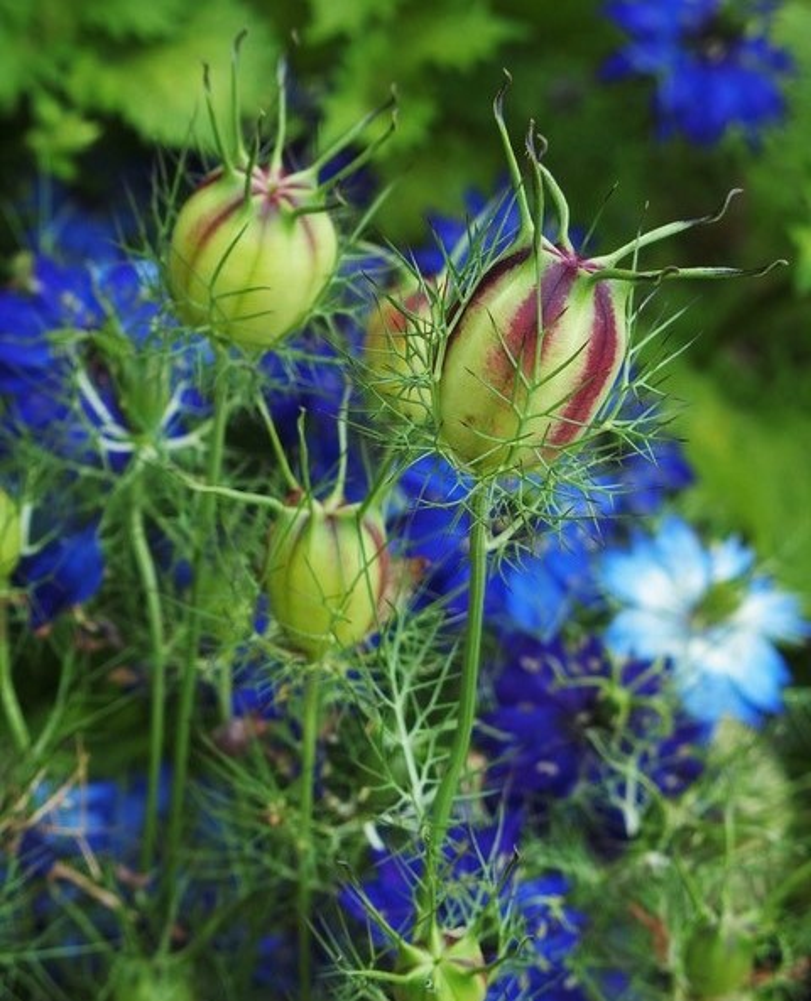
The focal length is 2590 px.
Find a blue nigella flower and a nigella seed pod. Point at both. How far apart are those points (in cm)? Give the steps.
Blue nigella flower: at (585, 731), depth ≈ 42.5 cm
Nigella seed pod: at (543, 335), depth ≈ 30.1 cm
Offset across the image ≈ 5.9 cm
Depth offset = 42.5 − 30.1 = 12.4 cm
Distance = √(offset across the image² + depth offset²) = √(5.9² + 12.4²) = 13.7 cm
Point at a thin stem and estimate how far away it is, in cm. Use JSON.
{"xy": [196, 622], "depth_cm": 36.9}
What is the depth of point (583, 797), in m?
0.427
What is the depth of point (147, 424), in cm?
39.7
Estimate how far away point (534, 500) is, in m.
0.330
